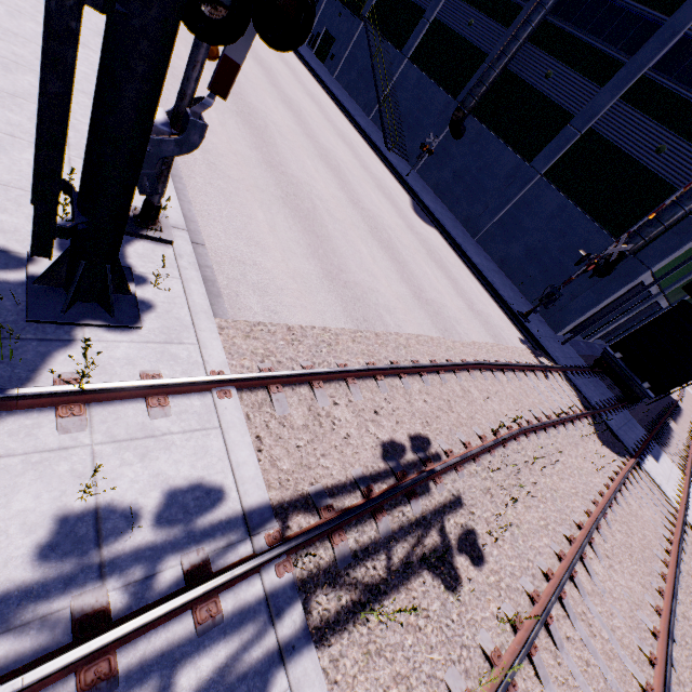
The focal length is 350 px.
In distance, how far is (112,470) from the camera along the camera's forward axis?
10.6ft

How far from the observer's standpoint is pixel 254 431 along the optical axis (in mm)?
4426

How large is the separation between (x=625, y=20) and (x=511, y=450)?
77.9 feet

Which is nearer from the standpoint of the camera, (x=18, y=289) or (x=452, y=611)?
(x=18, y=289)

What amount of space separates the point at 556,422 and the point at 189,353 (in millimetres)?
10950

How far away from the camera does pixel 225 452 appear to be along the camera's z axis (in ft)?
13.1

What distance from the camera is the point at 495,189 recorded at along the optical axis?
22.1 meters

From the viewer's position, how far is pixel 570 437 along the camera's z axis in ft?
36.6

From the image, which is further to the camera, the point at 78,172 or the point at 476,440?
the point at 476,440

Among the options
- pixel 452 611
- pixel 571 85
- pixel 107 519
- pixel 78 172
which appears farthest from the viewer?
pixel 571 85

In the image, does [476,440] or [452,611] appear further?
[476,440]

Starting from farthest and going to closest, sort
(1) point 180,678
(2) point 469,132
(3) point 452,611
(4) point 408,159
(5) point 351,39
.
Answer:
(5) point 351,39 → (4) point 408,159 → (2) point 469,132 → (3) point 452,611 → (1) point 180,678

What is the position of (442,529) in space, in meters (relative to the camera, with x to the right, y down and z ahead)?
(1.52, 2.88, 5.43)

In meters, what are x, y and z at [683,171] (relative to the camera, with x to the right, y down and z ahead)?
(15.53, -8.02, 15.90)

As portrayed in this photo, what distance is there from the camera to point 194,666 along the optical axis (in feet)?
9.00

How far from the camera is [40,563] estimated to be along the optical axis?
8.55 feet

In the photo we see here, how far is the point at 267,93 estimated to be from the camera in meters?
16.2

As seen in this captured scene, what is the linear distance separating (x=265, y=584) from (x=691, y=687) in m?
9.28

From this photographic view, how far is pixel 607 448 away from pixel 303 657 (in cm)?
1354

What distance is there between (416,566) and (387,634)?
1.00 meters

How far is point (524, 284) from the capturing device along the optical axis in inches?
814

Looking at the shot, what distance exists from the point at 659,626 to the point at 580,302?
1516cm

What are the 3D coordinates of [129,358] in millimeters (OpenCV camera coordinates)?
(-2509, 144, 4004)
